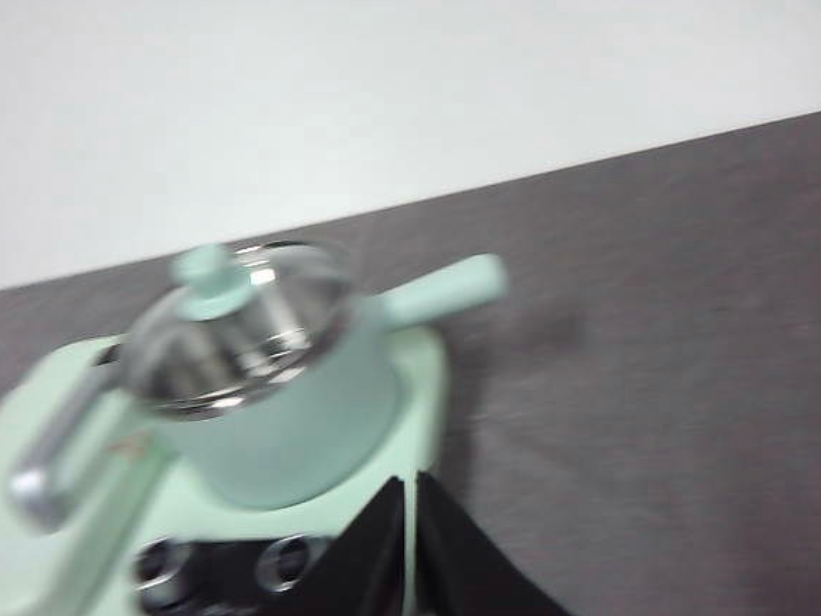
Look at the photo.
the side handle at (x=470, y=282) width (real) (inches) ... 1.1
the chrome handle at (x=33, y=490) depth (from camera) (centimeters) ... 36.5
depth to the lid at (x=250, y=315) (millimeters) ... 375
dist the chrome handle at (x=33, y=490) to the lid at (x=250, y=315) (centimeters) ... 15.5
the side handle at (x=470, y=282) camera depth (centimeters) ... 39.1
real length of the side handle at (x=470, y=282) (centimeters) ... 7.7
